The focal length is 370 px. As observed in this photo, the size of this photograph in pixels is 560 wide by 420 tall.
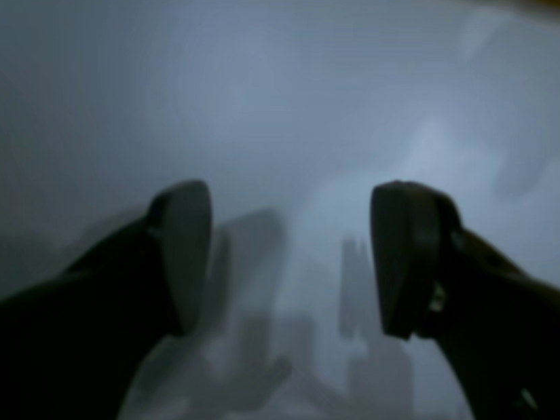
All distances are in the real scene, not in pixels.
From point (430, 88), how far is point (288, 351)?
0.150m

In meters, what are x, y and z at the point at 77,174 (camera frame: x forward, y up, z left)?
(0.181, 0.017, 0.096)

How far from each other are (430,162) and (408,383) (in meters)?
0.112

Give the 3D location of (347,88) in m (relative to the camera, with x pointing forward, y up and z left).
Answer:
(0.186, 0.061, -0.034)

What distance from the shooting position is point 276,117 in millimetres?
185

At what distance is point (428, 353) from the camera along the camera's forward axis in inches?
7.08

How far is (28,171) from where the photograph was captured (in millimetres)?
179

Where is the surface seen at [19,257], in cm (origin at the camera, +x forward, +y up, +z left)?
(17.9, -2.3, 12.2)

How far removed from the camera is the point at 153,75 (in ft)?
0.604

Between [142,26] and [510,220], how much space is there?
20.7cm

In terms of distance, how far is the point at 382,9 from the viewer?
190 millimetres

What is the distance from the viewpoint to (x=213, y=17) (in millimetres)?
187

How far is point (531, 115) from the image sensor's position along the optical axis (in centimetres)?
18.7

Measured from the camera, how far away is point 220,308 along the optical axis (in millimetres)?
179

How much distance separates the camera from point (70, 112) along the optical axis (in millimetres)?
181

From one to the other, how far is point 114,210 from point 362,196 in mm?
121

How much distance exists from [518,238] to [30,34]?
25.9 centimetres

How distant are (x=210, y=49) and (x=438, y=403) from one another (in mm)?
210
